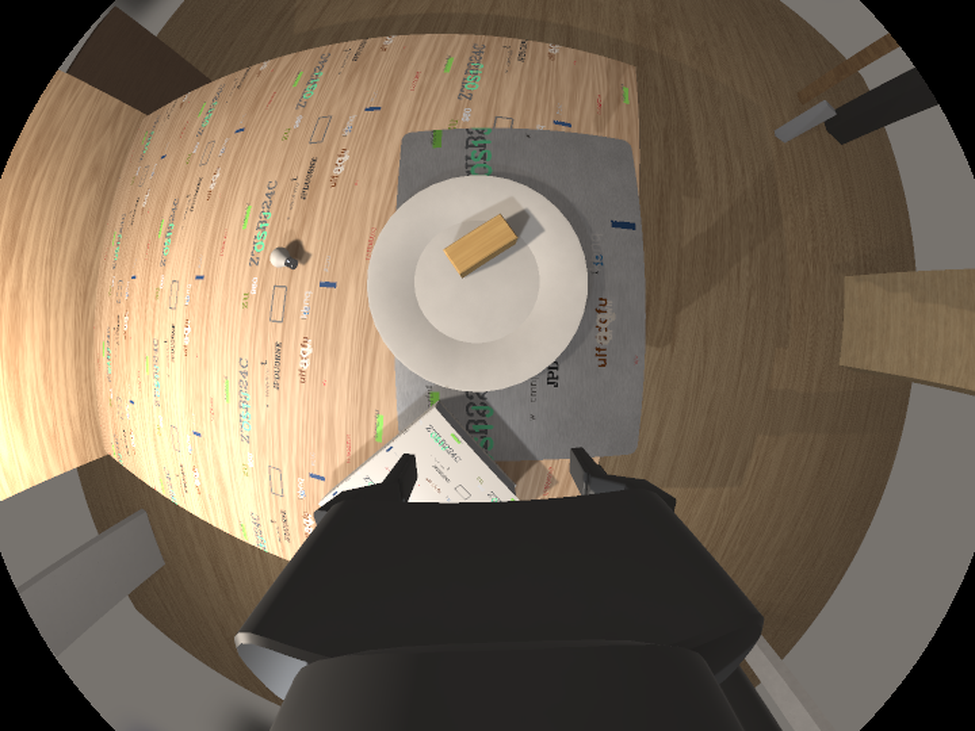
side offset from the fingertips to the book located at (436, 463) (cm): 5.3 left
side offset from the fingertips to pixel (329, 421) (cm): 18.4 left
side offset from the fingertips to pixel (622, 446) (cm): 15.2 right
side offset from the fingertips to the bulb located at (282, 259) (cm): 23.2 left
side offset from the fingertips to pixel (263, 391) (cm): 28.2 left
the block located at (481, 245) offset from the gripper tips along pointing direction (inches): 6.6
